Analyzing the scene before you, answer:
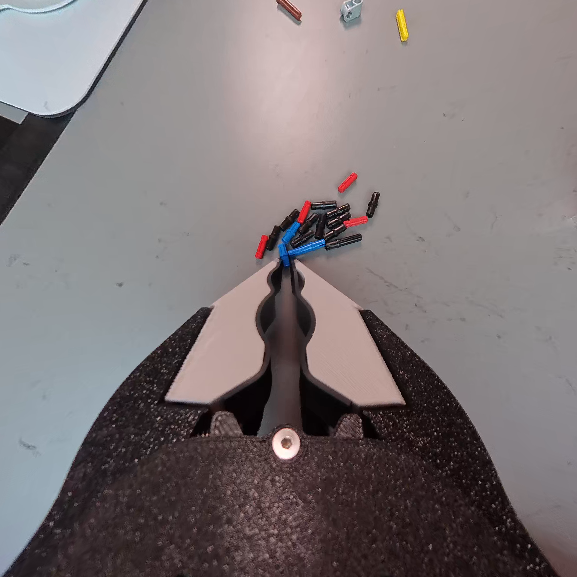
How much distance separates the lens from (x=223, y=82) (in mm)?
178

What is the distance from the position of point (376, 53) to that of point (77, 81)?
0.220 meters

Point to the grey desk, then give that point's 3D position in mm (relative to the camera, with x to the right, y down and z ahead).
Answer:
(187, 156), at (-71, -92, 169)

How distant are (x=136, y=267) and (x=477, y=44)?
0.940 feet

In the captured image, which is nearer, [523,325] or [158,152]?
[523,325]

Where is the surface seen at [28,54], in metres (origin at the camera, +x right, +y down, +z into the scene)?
(-0.196, -0.176, 0.182)

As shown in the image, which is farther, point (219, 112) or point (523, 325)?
point (219, 112)

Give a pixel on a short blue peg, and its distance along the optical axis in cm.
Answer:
(283, 253), 15.0 cm

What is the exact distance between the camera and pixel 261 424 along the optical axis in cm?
14.0

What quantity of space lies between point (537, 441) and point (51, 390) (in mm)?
283

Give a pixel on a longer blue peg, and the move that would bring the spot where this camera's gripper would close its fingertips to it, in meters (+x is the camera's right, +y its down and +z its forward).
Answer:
(307, 248), offset (0.012, -0.010, -0.002)

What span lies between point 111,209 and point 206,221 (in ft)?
0.218

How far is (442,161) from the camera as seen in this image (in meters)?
0.162

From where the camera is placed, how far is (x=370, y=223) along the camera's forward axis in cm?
15.8

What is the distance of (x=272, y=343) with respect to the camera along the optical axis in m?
0.148

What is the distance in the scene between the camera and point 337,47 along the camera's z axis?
0.179 m

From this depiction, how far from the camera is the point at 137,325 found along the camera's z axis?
15.2cm

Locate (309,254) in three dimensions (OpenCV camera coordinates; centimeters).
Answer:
(1.3, -2.2, 15.6)

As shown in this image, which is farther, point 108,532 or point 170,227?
point 170,227

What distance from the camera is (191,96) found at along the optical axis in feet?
0.579
